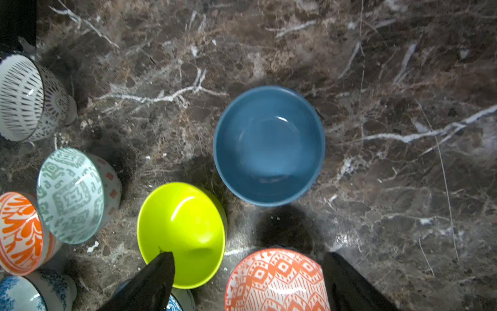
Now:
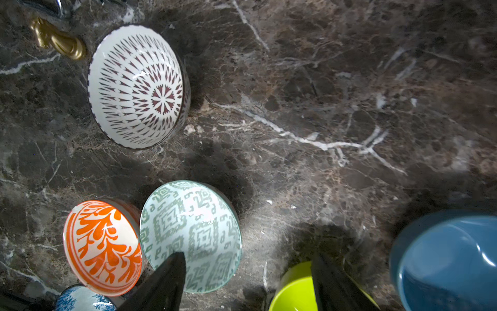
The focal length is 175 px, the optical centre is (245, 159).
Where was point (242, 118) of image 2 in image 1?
[114, 101]
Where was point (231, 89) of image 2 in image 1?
[103, 83]
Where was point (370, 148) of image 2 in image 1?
[199, 86]
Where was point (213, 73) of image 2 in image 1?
[90, 78]
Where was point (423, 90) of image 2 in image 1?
[217, 32]
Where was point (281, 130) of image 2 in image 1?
[140, 98]
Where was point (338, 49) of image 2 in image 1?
[159, 28]
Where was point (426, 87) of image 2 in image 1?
[218, 29]
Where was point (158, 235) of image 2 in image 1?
[60, 209]
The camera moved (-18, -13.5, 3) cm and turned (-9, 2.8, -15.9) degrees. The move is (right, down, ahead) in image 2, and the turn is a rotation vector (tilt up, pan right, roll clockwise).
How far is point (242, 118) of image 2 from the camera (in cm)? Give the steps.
In image 1: (114, 101)
Lens distortion: small
Corrected for the turn = (114, 101) rotated by (9, -2.8, 15.9) degrees = (116, 25)
Parallax in x = 116 - 242 = -126 px
Pixels from centre = 116 - 245 = -129 px
Depth = (focal length * move right - pixels from centre * move ahead) / parallax = (175 * (-18) - (-129) * 3) / (-126) = (-3150 - (-387)) / (-126) = -2763 / (-126) = 21.9 cm
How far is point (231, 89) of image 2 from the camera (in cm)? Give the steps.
In image 1: (103, 83)
Lens distortion: small
Corrected for the turn = (103, 83) rotated by (9, -2.8, 15.9) degrees = (106, -1)
Parallax in x = 106 - 231 = -125 px
Pixels from centre = 106 - 245 = -139 px
Depth = (focal length * move right - pixels from centre * move ahead) / parallax = (175 * (-18) - (-139) * 3) / (-125) = (-3150 - (-417)) / (-125) = -2733 / (-125) = 21.9 cm
